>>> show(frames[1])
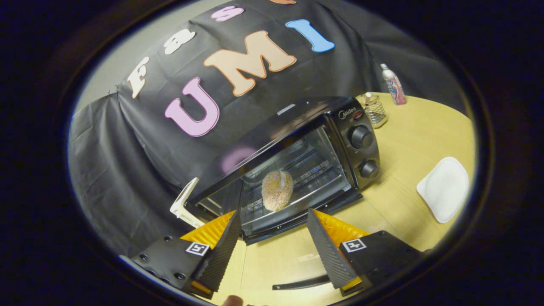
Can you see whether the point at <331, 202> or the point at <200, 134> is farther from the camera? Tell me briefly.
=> The point at <200, 134>, by depth.
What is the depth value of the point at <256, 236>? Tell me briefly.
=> Looks like 24.7 cm.
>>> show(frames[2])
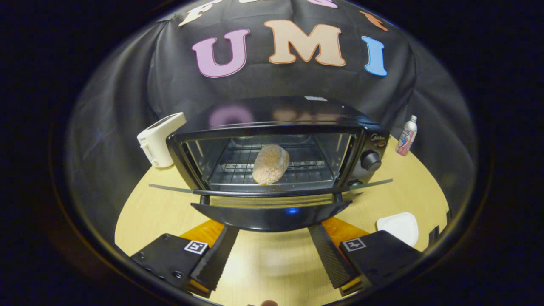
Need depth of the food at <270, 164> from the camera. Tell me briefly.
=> 21.9 cm from the camera.
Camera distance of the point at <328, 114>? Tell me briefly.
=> Its depth is about 19.8 cm.
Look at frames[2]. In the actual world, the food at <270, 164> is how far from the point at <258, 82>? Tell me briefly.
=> Around 52.3 cm.
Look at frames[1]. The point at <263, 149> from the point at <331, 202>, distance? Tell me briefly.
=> 16.4 cm or so.
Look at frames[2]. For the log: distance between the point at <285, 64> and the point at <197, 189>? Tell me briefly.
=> About 62.7 cm, straight-line.
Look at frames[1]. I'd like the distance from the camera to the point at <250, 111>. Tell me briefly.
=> About 61.8 cm.
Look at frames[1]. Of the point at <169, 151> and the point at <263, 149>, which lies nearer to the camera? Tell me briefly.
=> The nearer one is the point at <263, 149>.
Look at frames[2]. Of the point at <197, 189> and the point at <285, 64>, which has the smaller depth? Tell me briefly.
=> Closer: the point at <197, 189>
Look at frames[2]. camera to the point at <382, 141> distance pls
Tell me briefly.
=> Roughly 16.3 cm.
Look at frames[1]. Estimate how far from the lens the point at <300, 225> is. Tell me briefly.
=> Somewhere near 24.7 cm.
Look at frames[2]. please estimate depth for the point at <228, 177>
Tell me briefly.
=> 28.1 cm.
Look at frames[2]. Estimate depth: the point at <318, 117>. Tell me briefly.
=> 18.1 cm.
